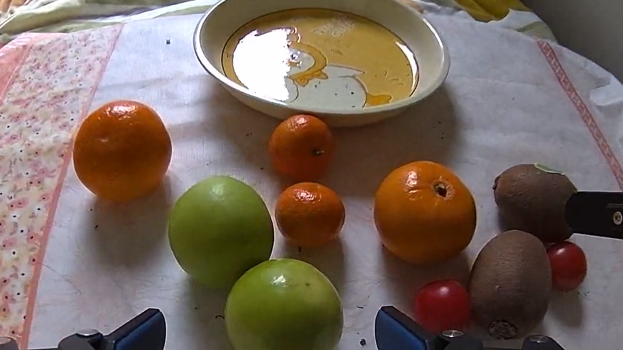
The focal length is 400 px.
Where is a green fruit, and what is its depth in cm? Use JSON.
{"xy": [282, 314], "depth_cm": 15.5}
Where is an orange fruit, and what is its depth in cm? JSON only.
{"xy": [425, 213], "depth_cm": 18.8}
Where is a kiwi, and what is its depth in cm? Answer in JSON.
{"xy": [511, 273], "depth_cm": 17.8}
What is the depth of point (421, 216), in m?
0.188
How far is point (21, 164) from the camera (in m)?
0.263
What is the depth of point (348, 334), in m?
0.199
